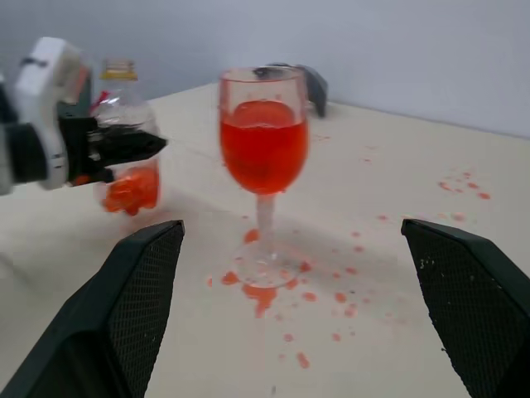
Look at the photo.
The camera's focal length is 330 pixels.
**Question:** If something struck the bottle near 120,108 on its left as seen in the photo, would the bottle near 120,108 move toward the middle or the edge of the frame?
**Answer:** the middle

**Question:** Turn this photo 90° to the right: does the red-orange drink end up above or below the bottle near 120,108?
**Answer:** below

